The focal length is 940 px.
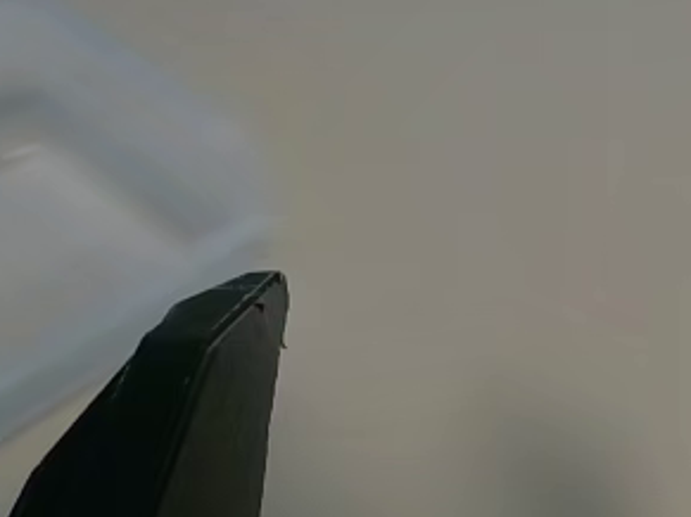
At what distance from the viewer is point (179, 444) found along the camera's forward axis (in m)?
0.088

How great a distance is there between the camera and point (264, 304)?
4.48 inches

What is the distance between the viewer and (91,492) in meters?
0.082

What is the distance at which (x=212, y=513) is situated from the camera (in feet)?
0.307
